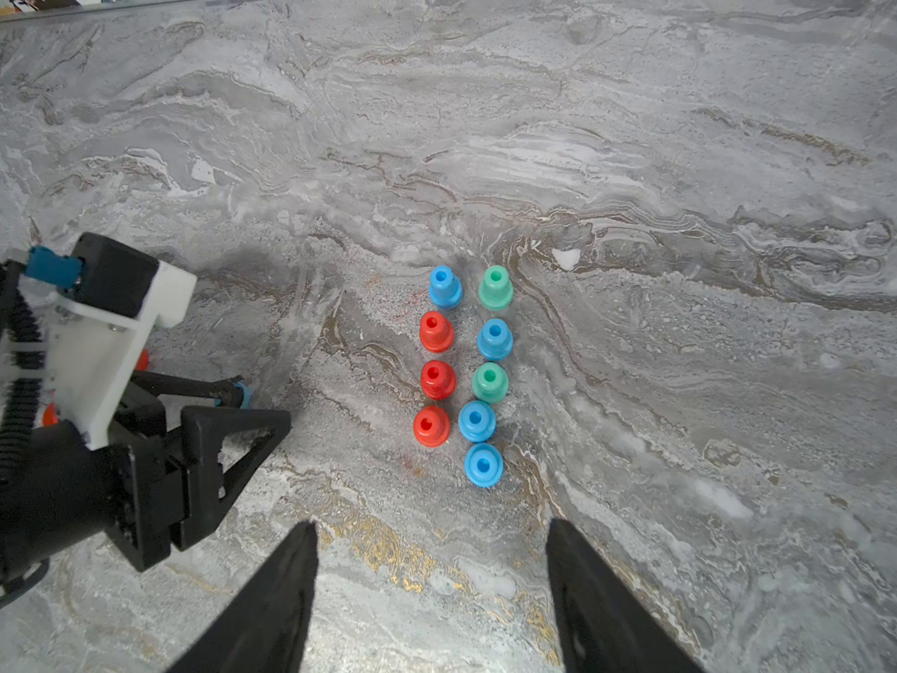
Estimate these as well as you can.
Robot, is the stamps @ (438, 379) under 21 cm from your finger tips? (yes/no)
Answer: yes
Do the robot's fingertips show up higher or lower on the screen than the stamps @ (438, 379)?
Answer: lower
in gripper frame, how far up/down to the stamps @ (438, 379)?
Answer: down by 5.1 cm
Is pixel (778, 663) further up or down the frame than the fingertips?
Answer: down
